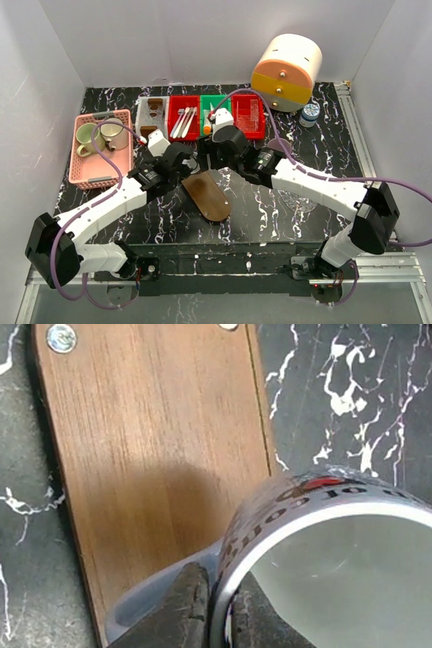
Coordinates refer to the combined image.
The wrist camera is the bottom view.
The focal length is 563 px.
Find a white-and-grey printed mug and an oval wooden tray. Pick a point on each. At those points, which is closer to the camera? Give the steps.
White-and-grey printed mug: at (376, 576), depth ≈ 17.7 cm
Oval wooden tray: at (144, 394), depth ≈ 24.4 cm
Compare the depths: 17.7 < 24.4
Answer: white-and-grey printed mug
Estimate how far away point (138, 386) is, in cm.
24.3
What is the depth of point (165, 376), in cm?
24.7
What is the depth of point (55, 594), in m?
0.262
